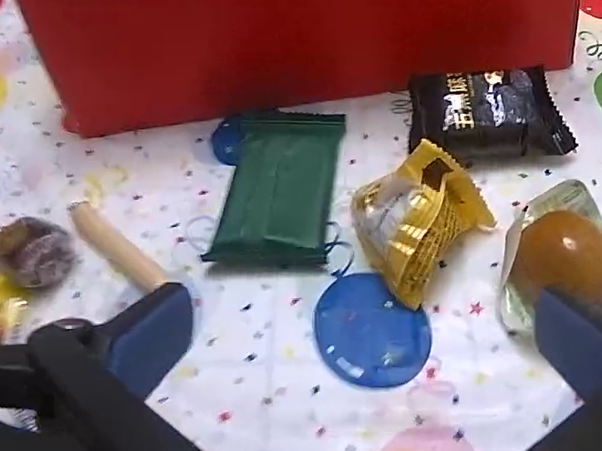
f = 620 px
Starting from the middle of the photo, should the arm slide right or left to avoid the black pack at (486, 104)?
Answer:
left
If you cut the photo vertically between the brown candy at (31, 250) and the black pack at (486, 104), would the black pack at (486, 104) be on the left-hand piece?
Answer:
no
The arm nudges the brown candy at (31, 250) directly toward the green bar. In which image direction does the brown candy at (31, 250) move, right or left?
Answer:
right
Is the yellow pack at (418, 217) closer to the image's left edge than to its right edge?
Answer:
no
